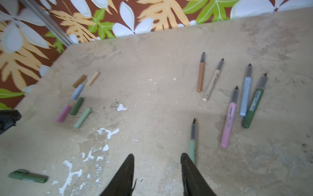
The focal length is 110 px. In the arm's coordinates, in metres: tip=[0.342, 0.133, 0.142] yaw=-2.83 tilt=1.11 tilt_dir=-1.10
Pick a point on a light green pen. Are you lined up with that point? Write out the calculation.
Light green pen: at (192, 141)
Spot straight below the gripper: (177, 170)
Gap right in the image ~ 0.035 m
Gap up in the image ~ 0.041 m
Image right, in the arm's axes = (cos(yaw), sin(yaw)) = (cos(-2.83), sin(-2.83)) = (-0.952, -0.307)
Image up, in the arm's axes = (-sin(yaw), cos(yaw)) = (0.307, -0.952)
Move = gap right * image right + gap up * image up = 0.035 * (-0.952, -0.307) + 0.041 * (0.307, -0.952) = (-0.021, -0.050) m
Goal = tip + move = (0.342, 0.133) + (-0.021, -0.050) = (0.321, 0.083) m
Length of the move = sqrt((-0.021)**2 + (-0.050)**2) = 0.054 m
Lined up (within 0.02 m)? 0.054 >= 0.02, so no
